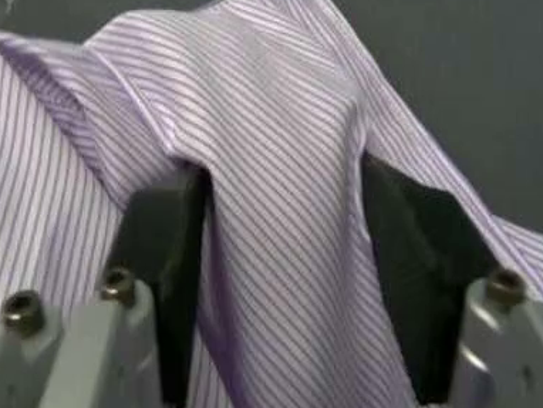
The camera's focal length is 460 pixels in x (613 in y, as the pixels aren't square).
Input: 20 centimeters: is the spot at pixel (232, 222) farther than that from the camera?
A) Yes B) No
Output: B) No
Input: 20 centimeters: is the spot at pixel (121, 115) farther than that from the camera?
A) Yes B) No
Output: B) No
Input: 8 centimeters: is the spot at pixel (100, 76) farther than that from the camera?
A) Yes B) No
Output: A) Yes
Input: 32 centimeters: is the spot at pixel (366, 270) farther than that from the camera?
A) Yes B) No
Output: B) No
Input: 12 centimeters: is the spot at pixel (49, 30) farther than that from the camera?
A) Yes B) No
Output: A) Yes
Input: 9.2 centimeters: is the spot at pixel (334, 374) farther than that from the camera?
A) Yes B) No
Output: A) Yes
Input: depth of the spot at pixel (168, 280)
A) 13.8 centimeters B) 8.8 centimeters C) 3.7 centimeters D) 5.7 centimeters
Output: B) 8.8 centimeters
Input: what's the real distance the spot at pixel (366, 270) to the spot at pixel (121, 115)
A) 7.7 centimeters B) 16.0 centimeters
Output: A) 7.7 centimeters
